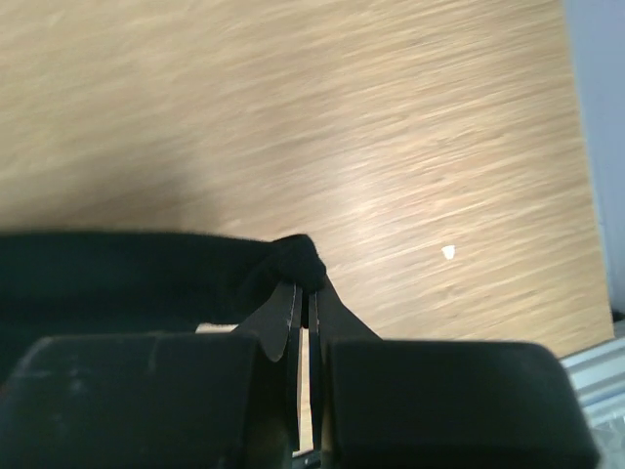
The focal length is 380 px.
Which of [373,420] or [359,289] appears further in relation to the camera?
[359,289]

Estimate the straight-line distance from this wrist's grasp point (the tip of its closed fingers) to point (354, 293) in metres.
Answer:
0.22

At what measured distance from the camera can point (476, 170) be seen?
1.186 feet

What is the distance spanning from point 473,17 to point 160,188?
0.32 metres

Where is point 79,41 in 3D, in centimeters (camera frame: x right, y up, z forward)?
(-18.8, 15.4, 30.3)

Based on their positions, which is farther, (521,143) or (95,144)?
(521,143)

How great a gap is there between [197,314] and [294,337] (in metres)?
0.26

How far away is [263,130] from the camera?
331mm

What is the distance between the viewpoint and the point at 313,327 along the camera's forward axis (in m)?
0.09

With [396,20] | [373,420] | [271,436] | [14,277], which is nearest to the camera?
[373,420]

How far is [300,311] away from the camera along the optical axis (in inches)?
4.03

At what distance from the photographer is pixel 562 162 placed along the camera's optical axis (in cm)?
37.2

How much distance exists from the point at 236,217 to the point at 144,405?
12.36 inches

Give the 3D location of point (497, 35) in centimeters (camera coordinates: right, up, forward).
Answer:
(16.8, 18.1, 34.5)

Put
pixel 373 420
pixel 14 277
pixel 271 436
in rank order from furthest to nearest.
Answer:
pixel 14 277
pixel 271 436
pixel 373 420

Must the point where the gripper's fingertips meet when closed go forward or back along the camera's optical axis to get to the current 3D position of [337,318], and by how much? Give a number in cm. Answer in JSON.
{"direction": "back", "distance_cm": 5.4}

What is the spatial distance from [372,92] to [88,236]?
27.2 centimetres

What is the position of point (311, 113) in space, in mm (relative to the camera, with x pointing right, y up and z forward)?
(-3, 105, 334)

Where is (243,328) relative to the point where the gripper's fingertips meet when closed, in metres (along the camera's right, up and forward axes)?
(-0.013, -0.004, -0.061)

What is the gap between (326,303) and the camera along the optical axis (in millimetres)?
106

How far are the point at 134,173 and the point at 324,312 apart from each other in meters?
0.28

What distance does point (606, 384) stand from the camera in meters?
0.41

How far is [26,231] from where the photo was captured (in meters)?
0.32

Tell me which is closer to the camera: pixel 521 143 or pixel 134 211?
pixel 134 211

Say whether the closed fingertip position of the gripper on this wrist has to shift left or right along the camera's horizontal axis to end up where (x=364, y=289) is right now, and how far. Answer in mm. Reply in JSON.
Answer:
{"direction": "right", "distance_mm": 51}

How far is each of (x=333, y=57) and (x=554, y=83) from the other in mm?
213

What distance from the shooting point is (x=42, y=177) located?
0.31 metres
